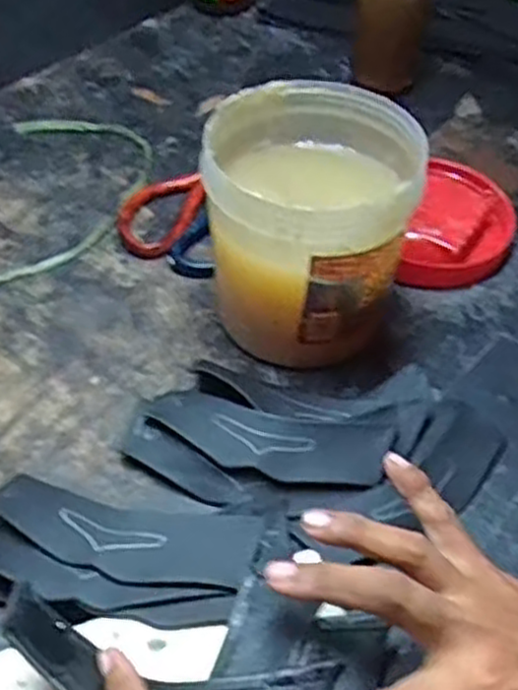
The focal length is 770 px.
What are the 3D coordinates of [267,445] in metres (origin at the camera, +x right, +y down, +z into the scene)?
(0.004, 0.054, 0.412)

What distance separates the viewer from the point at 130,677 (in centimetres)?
29.4

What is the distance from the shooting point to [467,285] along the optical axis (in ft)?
1.73

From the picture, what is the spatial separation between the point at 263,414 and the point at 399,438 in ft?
0.25

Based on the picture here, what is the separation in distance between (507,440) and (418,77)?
384 millimetres

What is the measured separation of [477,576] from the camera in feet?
1.14

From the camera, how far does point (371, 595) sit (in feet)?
0.99

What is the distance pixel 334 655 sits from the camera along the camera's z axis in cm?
33.5

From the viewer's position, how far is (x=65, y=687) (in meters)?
0.29

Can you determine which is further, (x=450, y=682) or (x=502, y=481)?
(x=502, y=481)

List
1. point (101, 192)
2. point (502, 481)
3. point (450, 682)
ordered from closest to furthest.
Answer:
point (450, 682) < point (502, 481) < point (101, 192)

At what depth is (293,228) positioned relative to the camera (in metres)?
0.38

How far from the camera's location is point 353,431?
0.42 meters

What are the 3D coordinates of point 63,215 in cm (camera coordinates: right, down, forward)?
(-14.3, -9.5, 56.7)

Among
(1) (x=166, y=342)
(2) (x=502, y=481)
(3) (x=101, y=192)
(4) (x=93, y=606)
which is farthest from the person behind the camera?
(3) (x=101, y=192)

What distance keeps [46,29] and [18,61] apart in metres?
0.04

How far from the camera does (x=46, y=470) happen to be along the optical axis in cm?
42.3

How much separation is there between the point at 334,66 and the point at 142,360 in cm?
38.7

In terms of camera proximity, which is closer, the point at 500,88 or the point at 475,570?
the point at 475,570

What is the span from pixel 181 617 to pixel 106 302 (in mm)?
232

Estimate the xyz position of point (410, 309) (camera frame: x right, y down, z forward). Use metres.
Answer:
(0.100, -0.023, 0.511)

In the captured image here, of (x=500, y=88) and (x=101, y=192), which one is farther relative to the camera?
(x=500, y=88)

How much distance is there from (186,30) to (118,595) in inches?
22.69
